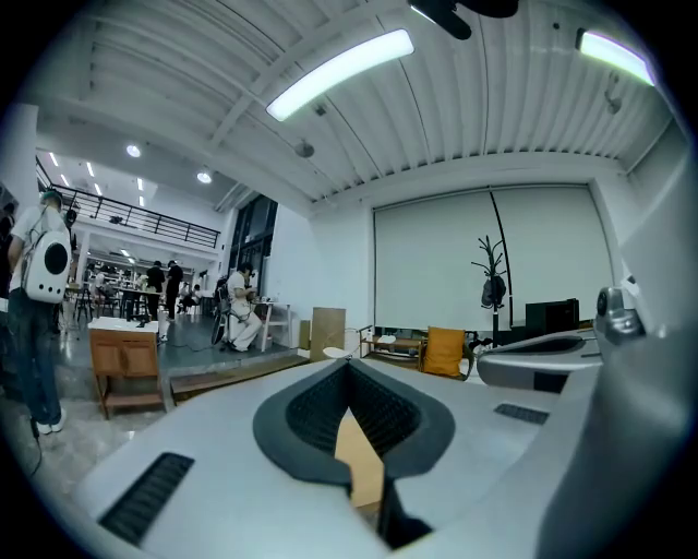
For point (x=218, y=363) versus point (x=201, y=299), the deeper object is point (x=201, y=299).
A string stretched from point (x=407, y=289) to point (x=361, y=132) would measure 2.04 m.
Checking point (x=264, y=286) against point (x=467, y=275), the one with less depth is point (x=467, y=275).
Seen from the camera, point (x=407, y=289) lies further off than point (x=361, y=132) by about 0.66 m.
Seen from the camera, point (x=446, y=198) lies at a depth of 2.04 m.
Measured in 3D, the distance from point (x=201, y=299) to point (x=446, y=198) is 7.57 m.
